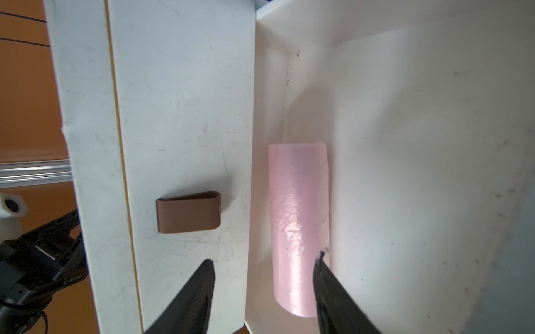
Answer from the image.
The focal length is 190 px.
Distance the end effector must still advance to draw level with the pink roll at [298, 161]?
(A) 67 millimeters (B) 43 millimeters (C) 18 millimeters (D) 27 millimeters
(A) 67 millimeters
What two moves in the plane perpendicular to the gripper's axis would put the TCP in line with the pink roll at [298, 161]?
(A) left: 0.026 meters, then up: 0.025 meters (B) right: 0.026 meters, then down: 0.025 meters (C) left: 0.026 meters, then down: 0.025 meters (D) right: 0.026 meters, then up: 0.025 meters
(D) right: 0.026 meters, then up: 0.025 meters
